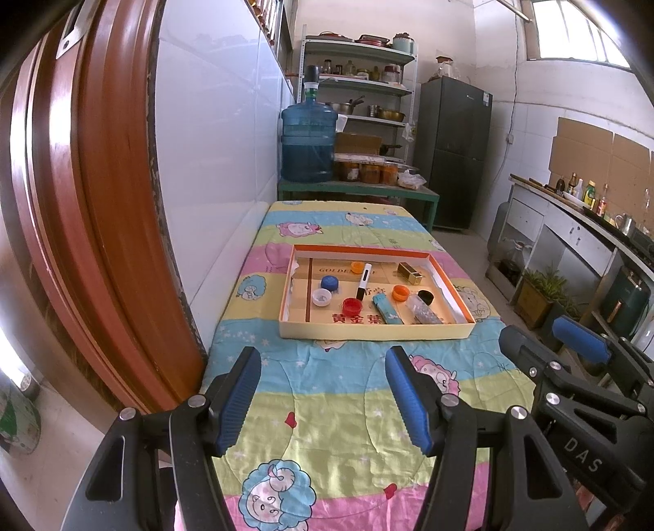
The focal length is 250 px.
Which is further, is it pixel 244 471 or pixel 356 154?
pixel 356 154

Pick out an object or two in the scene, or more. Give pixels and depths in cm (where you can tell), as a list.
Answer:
- teal lighter (386,309): 38.1 cm
- blue cap (329,282): 42.5 cm
- dark fridge (456,153): 175.9 cm
- red cap (352,304): 39.6 cm
- water jug (309,141)
- shallow cardboard tray (449,289): 42.5 cm

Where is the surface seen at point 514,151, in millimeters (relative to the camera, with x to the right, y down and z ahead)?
(1693, -1190, 1500)

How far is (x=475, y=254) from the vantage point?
1.839 metres

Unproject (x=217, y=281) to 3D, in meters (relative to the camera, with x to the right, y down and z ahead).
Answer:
(-0.163, -0.006, 0.362)

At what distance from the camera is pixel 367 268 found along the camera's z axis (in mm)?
448

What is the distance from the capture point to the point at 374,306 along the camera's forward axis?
408 millimetres

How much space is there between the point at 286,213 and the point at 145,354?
657 millimetres

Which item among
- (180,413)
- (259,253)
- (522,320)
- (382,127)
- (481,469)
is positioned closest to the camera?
(180,413)

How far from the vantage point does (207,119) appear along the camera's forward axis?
0.255m

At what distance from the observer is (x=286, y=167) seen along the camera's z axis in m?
1.099

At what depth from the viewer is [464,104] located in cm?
146.4

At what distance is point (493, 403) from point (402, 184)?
1.145 m

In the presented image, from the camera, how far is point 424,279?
0.481 m

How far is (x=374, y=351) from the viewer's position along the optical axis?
331 mm

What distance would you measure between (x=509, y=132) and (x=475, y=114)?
368mm

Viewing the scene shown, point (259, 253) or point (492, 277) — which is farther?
point (492, 277)

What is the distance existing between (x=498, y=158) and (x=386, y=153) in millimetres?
1121
